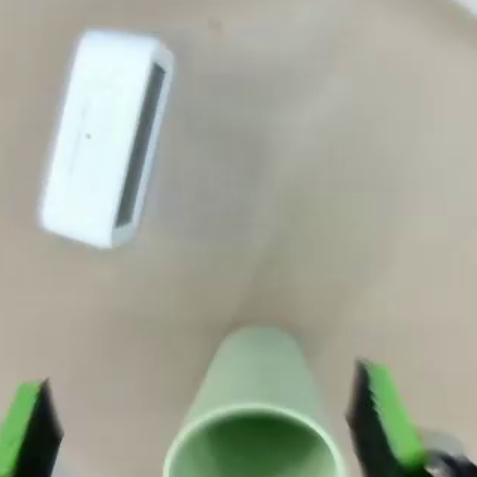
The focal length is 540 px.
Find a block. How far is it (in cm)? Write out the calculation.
Location: (108, 139)
Edge pixels: (82, 241), (130, 34)
Span in the image = sqrt((130 - 82)^2 + (241 - 34)^2) = 212 px
Physical span: about 13.2 cm
Distance = focal length * physical span / span in the image = 540 * 13.2 / 212 = 33.6 cm
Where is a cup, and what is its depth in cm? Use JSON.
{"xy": [257, 465], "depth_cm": 31.3}
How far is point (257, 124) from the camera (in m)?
0.376
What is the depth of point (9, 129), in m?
0.409
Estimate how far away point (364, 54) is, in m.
0.357
